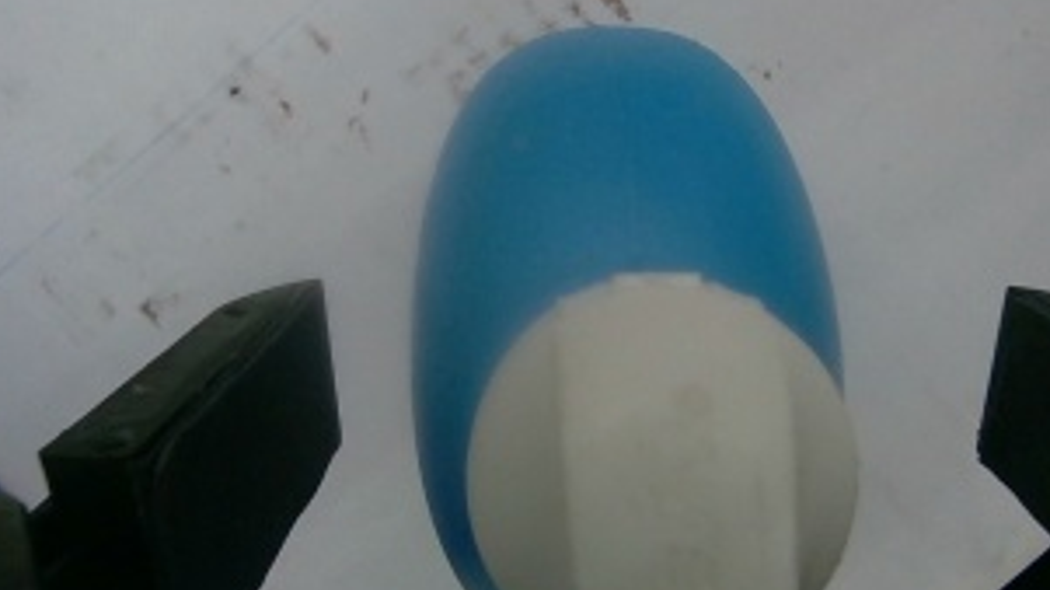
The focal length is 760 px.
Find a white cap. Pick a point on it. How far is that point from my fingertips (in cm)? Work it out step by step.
Where the fingertips would meet: at (644, 316), depth: about 11.4 cm
White cap: at (664, 459), depth: about 5.4 cm
Forward = object depth - fingertip depth = 5.4 - 11.4 = -6.0 cm
Right of the fingertips: about -0.4 cm
Down from the fingertips: about 0.6 cm
Straight-line distance = sqrt(forward^2 + right^2 + down^2) = sqrt((-6.0)^2 + (-0.4)^2 + 0.6^2) = 6.0 cm
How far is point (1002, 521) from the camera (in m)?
0.258
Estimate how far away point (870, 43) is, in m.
0.250
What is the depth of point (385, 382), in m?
0.248
